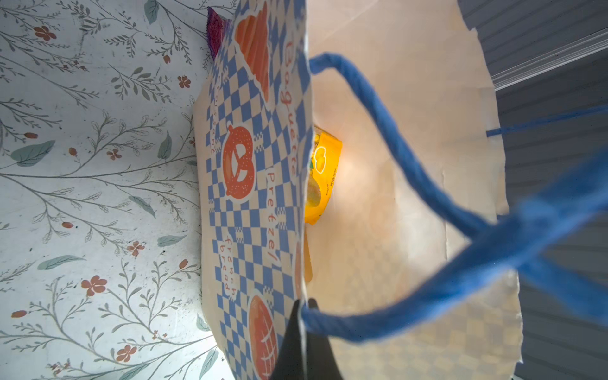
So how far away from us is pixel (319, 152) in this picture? Around 27.9 cm.
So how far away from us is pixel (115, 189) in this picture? Around 24.2 cm.
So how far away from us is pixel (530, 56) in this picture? Around 64.7 cm.
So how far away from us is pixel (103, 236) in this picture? Around 23.3 cm.
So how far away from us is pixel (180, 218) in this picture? Around 27.5 cm.
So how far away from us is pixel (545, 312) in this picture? Around 56.6 cm.
